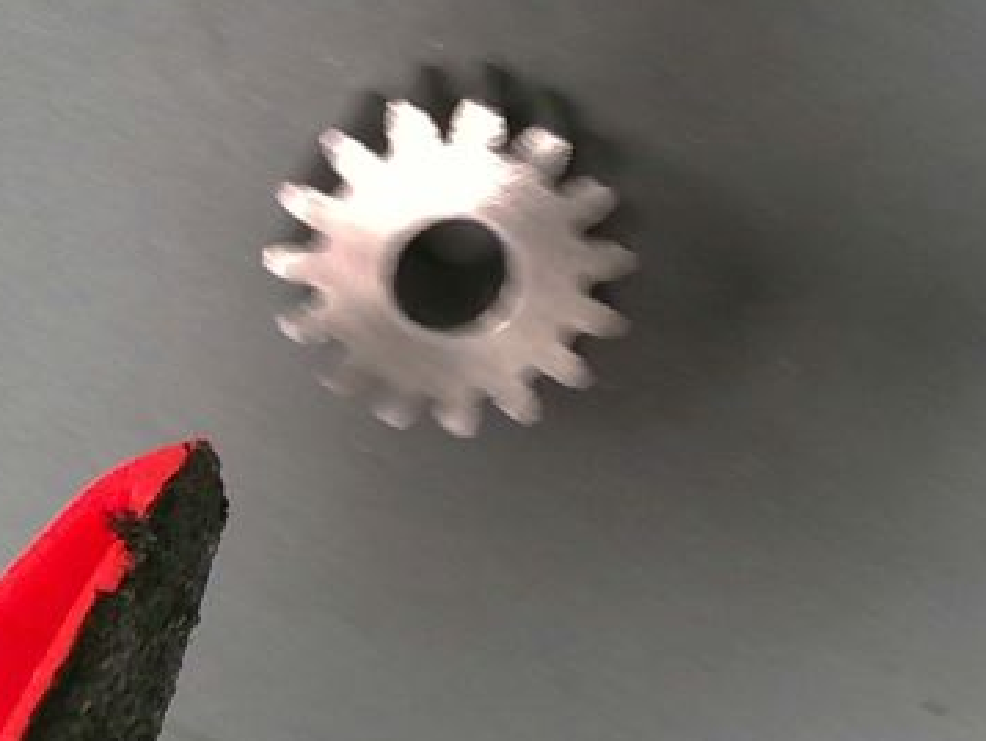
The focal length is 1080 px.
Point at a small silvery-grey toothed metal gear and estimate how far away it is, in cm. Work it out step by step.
Position in the image: (472, 210)
Edge pixels: (364, 395), (538, 127)
Apparent size = sqrt((538 - 364)^2 + (395 - 127)^2) = 320 px
Physical size ≈ 3.8 cm
Distance from the camera = focal length * physical size / apparent size = 1080 * 3.8 / 320 = 12.8 cm
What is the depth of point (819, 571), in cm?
16.7
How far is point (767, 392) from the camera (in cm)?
15.7
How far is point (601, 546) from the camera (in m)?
0.164
